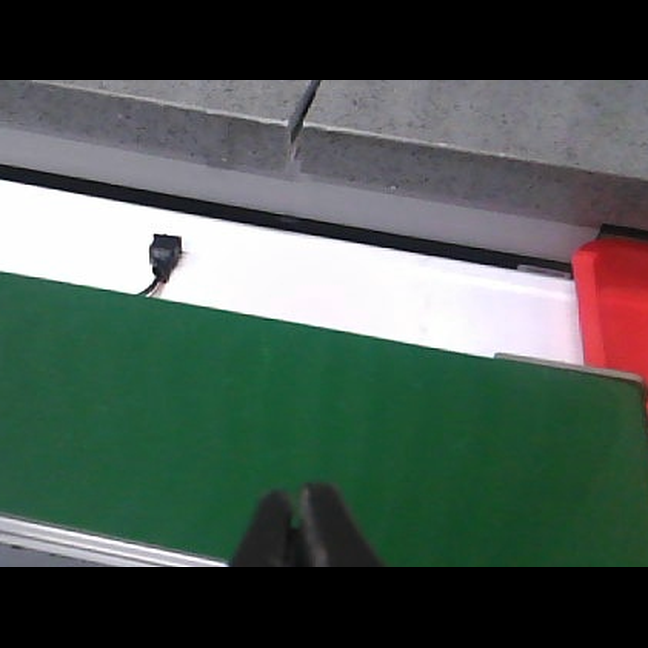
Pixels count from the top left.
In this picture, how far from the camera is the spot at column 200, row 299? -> 516 mm
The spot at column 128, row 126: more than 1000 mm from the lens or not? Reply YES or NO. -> NO
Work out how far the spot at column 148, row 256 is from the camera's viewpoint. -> 545 mm
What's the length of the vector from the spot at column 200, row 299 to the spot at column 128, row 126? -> 137 mm
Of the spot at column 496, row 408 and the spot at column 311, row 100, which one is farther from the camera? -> The spot at column 311, row 100
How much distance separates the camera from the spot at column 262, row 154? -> 530 mm
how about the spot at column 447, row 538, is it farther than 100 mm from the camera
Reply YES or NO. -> YES
